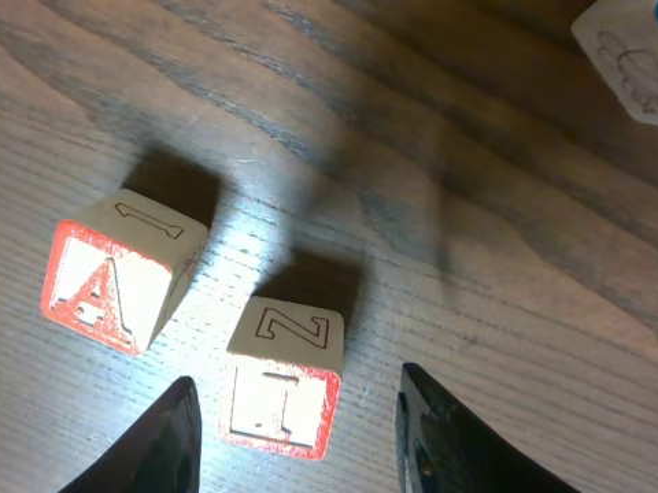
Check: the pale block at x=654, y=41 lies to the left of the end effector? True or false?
false

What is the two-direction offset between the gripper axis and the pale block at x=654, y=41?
Go 6.6 centimeters right and 7.1 centimeters up.

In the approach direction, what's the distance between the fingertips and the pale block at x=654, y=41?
About 1.5 centimeters along the axis.

